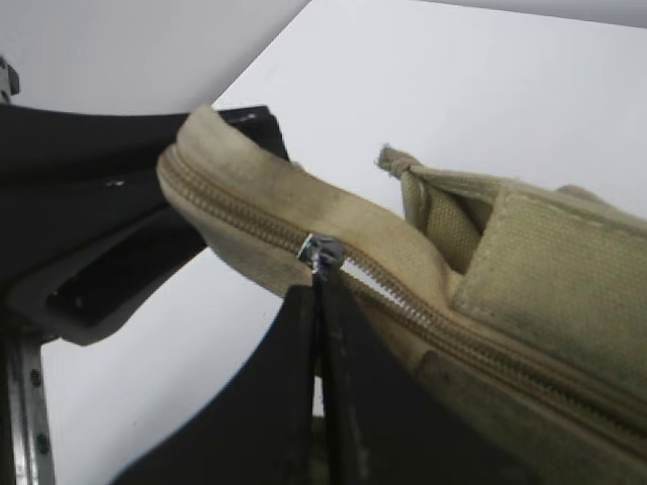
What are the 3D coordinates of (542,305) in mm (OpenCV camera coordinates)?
(51, 19, 118)

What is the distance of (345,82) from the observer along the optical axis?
461mm

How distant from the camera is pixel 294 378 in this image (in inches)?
3.14

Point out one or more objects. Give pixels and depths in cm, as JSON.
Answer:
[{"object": "zipper", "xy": [435, 320], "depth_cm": 11.8}]

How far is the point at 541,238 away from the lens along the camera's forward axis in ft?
0.402

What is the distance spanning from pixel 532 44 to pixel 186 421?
380mm

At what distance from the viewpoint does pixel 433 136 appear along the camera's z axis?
0.385 meters

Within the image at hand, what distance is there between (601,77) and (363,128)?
177 millimetres

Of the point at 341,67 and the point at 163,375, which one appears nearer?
the point at 163,375

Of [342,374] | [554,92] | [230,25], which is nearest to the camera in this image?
[342,374]

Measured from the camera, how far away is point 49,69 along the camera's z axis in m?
0.499

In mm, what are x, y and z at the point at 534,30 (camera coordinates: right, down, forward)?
(165, -153, 395)

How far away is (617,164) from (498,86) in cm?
10.9

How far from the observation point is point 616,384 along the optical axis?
109 millimetres

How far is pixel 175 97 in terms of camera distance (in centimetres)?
58.8

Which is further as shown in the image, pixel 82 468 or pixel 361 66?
pixel 361 66

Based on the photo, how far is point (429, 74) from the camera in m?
0.420
